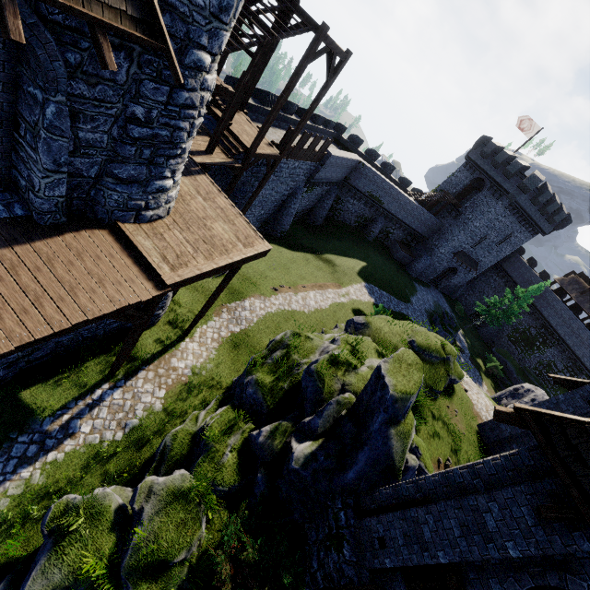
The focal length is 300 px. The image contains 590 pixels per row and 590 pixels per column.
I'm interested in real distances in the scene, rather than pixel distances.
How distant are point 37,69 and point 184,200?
548 cm

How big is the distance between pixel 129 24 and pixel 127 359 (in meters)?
10.7

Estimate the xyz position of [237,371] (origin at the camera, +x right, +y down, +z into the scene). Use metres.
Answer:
(-2.79, 3.72, 14.27)

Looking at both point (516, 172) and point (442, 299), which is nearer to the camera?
point (516, 172)

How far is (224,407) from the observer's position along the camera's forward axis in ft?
34.3

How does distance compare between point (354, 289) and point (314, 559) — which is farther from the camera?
point (354, 289)

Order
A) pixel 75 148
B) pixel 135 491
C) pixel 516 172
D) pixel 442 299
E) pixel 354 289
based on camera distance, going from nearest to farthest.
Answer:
pixel 75 148 → pixel 135 491 → pixel 354 289 → pixel 516 172 → pixel 442 299

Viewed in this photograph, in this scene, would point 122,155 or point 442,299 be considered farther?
point 442,299

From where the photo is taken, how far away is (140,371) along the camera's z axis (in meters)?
11.7

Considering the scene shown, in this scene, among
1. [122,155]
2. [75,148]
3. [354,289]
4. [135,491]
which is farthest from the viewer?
[354,289]

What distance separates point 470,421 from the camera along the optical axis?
655 inches

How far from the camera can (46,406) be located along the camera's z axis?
9.44m

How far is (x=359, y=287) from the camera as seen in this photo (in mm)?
28609

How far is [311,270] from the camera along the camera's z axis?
89.1ft

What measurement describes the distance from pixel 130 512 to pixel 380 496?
6.89 meters

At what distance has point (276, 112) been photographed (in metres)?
14.0

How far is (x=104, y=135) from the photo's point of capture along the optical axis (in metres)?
6.50

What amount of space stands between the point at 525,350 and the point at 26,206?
51281 millimetres

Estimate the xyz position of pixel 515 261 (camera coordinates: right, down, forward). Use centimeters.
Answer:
(3309, -504, 4422)

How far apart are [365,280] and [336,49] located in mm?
20010

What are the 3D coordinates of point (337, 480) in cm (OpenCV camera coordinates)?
(122, 530, 842)

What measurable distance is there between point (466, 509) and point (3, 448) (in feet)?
39.9

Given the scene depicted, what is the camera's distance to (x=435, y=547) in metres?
6.38
